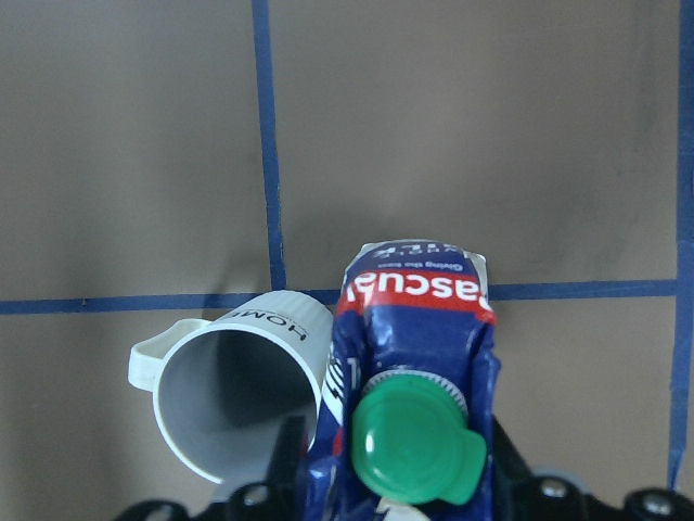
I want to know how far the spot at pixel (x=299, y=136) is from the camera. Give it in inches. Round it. It's 12 in away.
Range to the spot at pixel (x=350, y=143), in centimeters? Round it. Estimated at 31 cm.
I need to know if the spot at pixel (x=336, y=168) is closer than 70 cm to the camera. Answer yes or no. Yes
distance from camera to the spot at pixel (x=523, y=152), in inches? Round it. I'd say 12 in.
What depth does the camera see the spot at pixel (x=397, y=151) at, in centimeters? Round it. About 30 cm.
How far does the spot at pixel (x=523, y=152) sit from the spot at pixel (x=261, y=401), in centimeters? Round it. approx 22 cm
